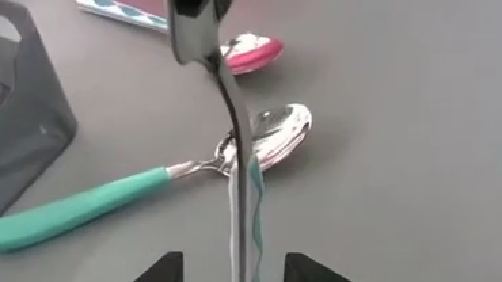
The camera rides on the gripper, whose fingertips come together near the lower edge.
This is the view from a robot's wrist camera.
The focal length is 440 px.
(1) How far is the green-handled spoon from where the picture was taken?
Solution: Approx. 9.6 inches.
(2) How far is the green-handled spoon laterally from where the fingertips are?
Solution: Left 3.9 inches.
